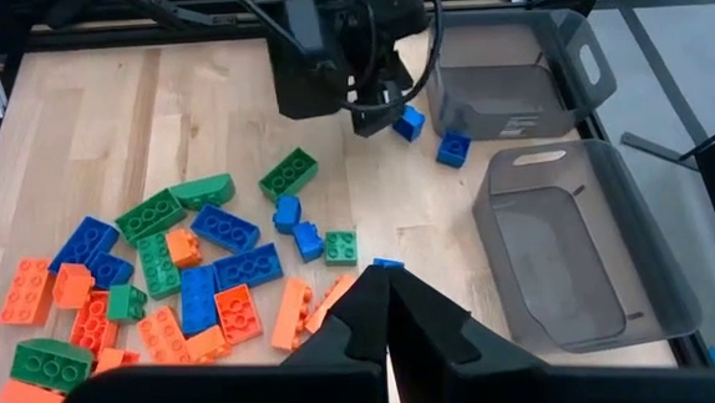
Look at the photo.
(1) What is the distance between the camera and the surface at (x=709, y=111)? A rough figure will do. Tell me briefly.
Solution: The surface at (x=709, y=111) has a depth from the camera of 169 centimetres.
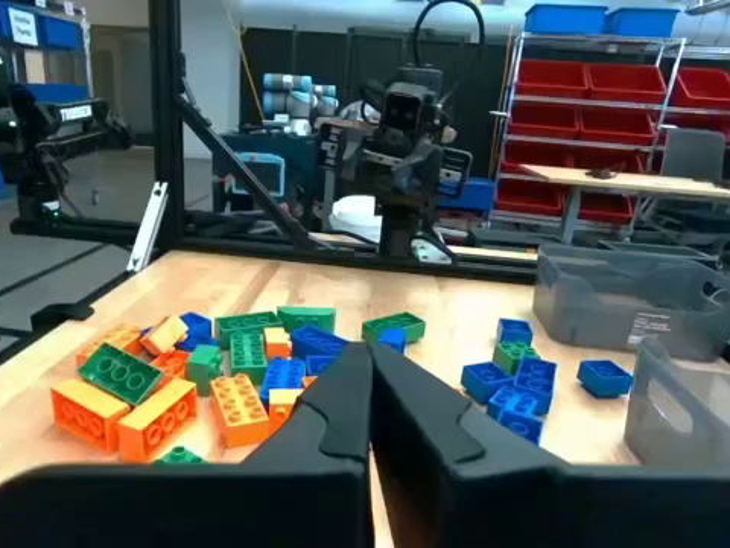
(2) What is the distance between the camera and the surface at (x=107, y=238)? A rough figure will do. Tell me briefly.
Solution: The surface at (x=107, y=238) has a depth from the camera of 77 centimetres.
